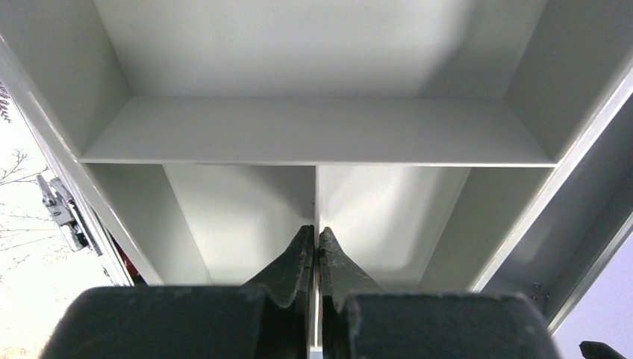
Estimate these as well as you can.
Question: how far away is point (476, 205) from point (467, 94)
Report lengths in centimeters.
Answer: 5.1 centimeters

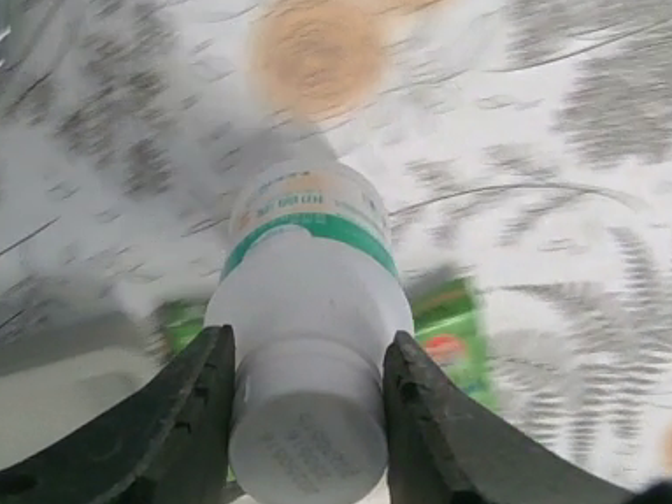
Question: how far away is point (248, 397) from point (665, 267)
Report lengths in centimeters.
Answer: 20.7 centimeters

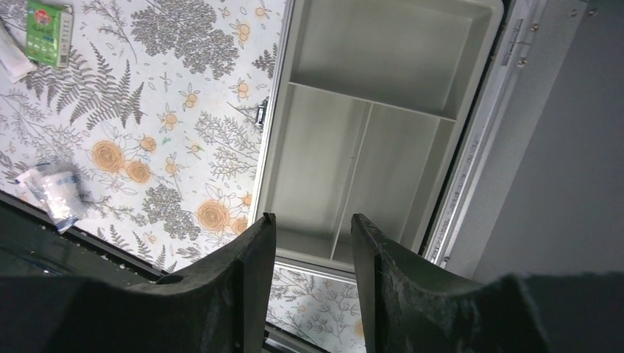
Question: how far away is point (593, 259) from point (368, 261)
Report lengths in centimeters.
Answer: 16.1 centimeters

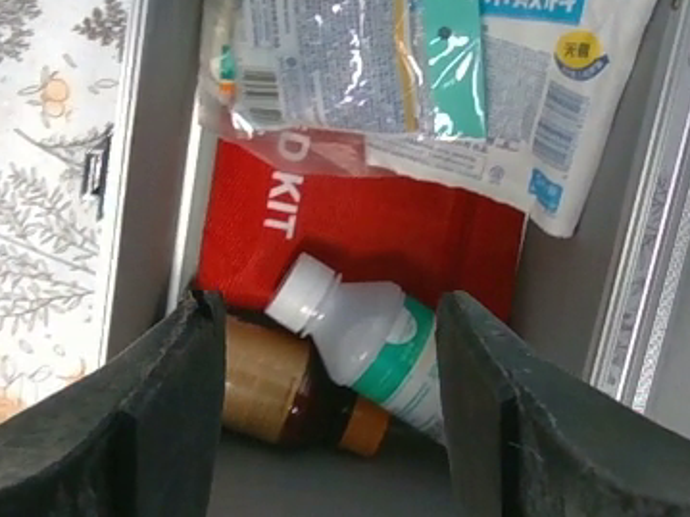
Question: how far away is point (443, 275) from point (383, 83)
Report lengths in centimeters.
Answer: 9.4 centimeters

